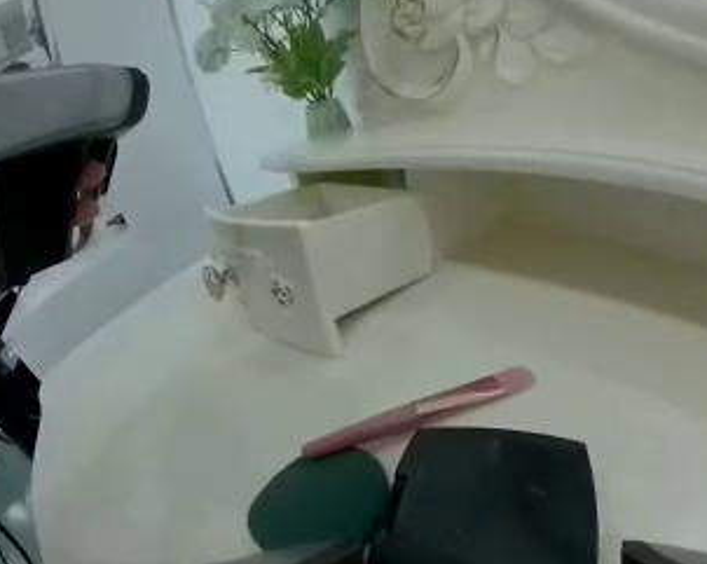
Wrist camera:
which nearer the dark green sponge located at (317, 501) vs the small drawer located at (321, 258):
The dark green sponge.
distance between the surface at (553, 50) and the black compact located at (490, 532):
296mm.
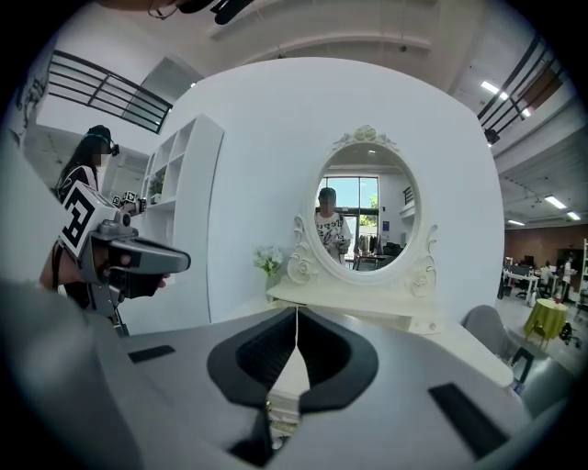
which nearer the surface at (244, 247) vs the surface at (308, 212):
The surface at (308, 212).
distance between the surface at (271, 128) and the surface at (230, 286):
999mm.
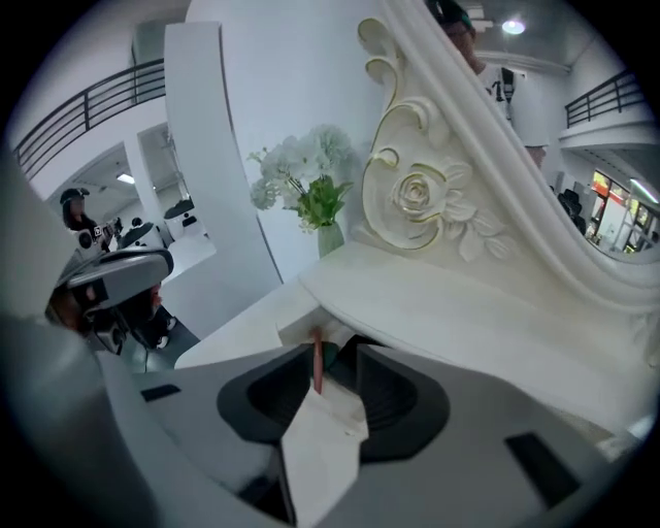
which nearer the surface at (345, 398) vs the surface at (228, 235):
The surface at (345, 398).
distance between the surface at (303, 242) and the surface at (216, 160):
505mm.
